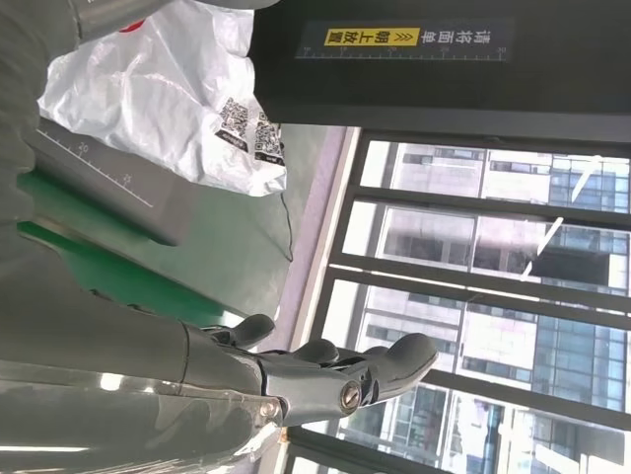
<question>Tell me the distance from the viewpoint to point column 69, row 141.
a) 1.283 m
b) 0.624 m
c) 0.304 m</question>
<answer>c</answer>
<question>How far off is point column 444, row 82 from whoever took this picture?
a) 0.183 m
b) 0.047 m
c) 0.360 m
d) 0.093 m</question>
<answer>c</answer>
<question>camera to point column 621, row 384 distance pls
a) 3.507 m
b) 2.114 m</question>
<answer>b</answer>
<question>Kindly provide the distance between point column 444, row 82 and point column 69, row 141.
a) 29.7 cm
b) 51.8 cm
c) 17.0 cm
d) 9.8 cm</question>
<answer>a</answer>
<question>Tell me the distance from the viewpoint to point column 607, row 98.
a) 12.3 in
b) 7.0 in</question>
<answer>a</answer>
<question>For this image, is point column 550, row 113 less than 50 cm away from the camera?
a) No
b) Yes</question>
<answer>b</answer>
